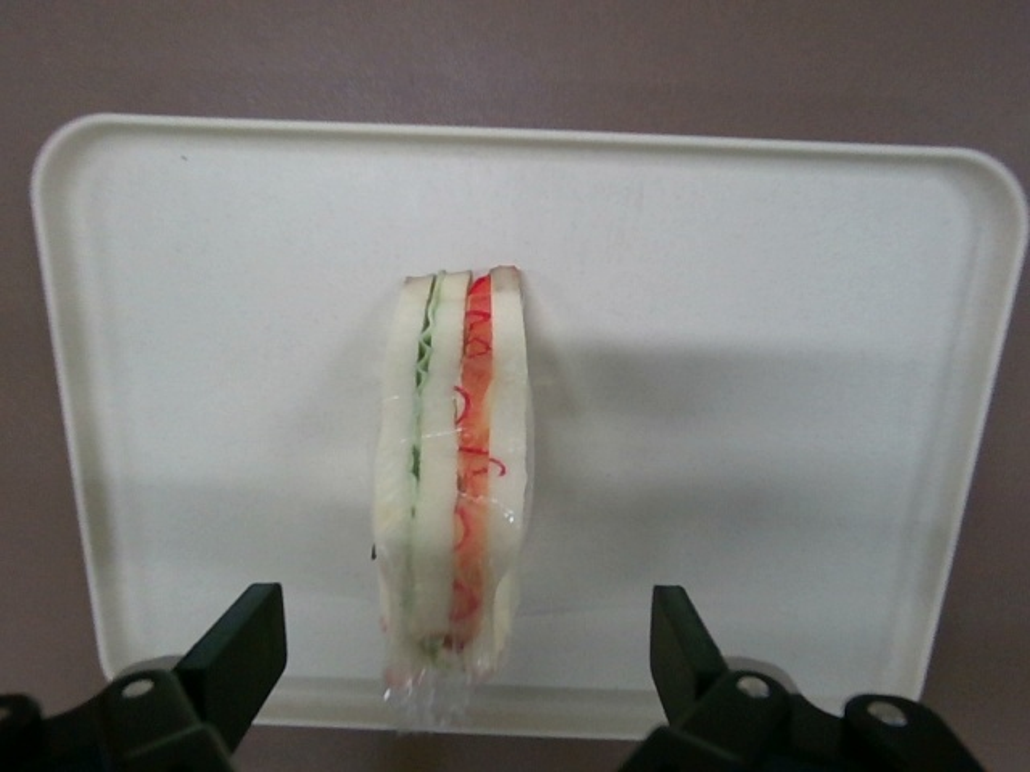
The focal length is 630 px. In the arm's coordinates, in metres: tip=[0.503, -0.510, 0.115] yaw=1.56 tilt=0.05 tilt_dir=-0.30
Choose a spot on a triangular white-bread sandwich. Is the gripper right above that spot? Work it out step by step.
Triangular white-bread sandwich: at (454, 481)
Where the gripper would land: (479, 554)
Error right in the image: about -0.008 m
Error up in the image: about 0.017 m
Image right, in the arm's axes = (cos(yaw), sin(yaw)) = (cos(1.56), sin(1.56)) = (0.011, 1.000)
Image up, in the arm's axes = (-sin(yaw), cos(yaw)) = (-1.000, 0.011)
Move = error right * image right + error up * image up = -0.008 * (0.011, 1.000) + 0.017 * (-1.000, 0.011) = (-0.017, -0.008) m
Target = tip + move = (0.503, -0.510) + (-0.017, -0.008) = (0.486, -0.518) m
Length of the move = sqrt((-0.017)^2 + (-0.008)^2) = 0.019 m
Lined up (within 0.02 m)? 0.019 < 0.02, so yes
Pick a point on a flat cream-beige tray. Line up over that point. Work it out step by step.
Flat cream-beige tray: at (774, 320)
Where the gripper would land: (479, 554)
Error right in the image: about 0.116 m
Error up in the image: about 0.059 m
Image right, in the arm's axes = (cos(yaw), sin(yaw)) = (cos(1.56), sin(1.56)) = (0.011, 1.000)
Image up, in the arm's axes = (-sin(yaw), cos(yaw)) = (-1.000, 0.011)
Move = error right * image right + error up * image up = 0.116 * (0.011, 1.000) + 0.059 * (-1.000, 0.011) = (-0.058, 0.117) m
Target = tip + move = (0.503, -0.510) + (-0.058, 0.117) = (0.445, -0.393) m
Length of the move = sqrt((-0.058)^2 + 0.117^2) = 0.131 m
Lined up to begin with (within 0.02 m)? 0.131 >= 0.02, so no
